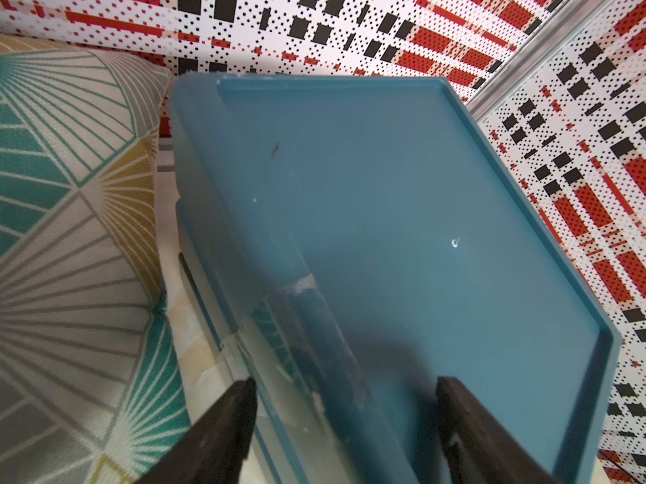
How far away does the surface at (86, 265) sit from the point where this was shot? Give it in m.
Around 0.148 m.
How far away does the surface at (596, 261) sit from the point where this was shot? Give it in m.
Around 0.426 m.
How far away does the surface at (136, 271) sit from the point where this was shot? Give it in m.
Around 0.171 m.
